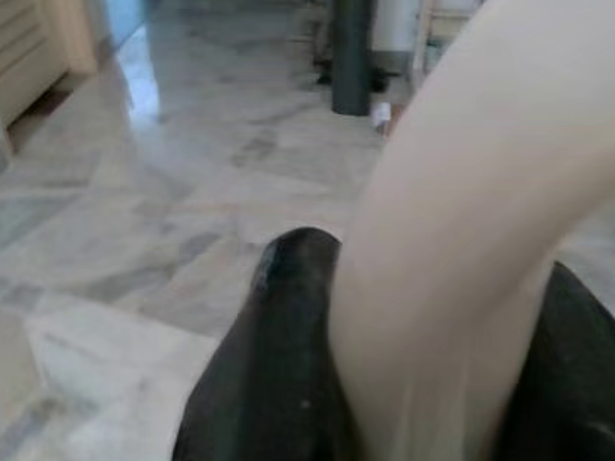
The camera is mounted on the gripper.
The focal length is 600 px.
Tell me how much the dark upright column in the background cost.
I can't tell its price from the photo.
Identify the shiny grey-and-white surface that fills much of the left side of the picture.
It is a polished, marble-look floor.
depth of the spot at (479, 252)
The spot at (479, 252) appears at a camera distance of 0.070 m.
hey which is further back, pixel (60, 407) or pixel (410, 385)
In terms of distance to the camera, between pixel (60, 407) and pixel (410, 385) the larger belongs to pixel (60, 407).
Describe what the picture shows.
A blurry indoor view shows a large pale, curved object between two dark rounded shapes in the foreground, with a glossy floor, a dark upright column and a slatted panel behind.
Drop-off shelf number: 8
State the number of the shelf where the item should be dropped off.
Shelf 8
